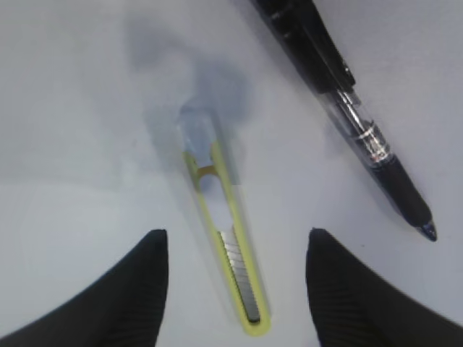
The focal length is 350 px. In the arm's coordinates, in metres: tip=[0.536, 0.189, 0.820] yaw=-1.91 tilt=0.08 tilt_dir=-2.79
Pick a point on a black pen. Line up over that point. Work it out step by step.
Black pen: pixel (348, 116)
Where the gripper would land: (233, 197)
Error right in the picture: about 0.046 m
Error up in the picture: about 0.036 m
Picture right, in the arm's axes = (cos(yaw), sin(yaw)) = (cos(-1.91), sin(-1.91)) = (-0.333, -0.943)
Picture up, in the arm's axes = (-sin(yaw), cos(yaw)) = (0.943, -0.333)
Move = error right * picture right + error up * picture up = 0.046 * (-0.333, -0.943) + 0.036 * (0.943, -0.333) = (0.019, -0.055) m
New position = tip + move = (0.536, 0.189) + (0.019, -0.055) = (0.555, 0.134) m
Distance to move = sqrt(0.019^2 + (-0.055)^2) = 0.058 m
Lined up already (within 0.02 m)? 0.058 >= 0.02, so no
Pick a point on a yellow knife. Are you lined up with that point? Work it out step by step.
Yellow knife: pixel (223, 238)
Where the gripper would land: (233, 197)
Error right in the picture: about -0.004 m
Error up in the picture: about -0.024 m
Picture right, in the arm's axes = (cos(yaw), sin(yaw)) = (cos(-1.91), sin(-1.91)) = (-0.333, -0.943)
Picture up, in the arm's axes = (-sin(yaw), cos(yaw)) = (0.943, -0.333)
Move = error right * picture right + error up * picture up = -0.004 * (-0.333, -0.943) + (-0.024) * (0.943, -0.333) = (-0.021, 0.012) m
New position = tip + move = (0.536, 0.189) + (-0.021, 0.012) = (0.515, 0.201) m
Distance to move = sqrt((-0.021)^2 + 0.012^2) = 0.024 m
Lined up (within 0.02 m)? 0.024 >= 0.02, so no
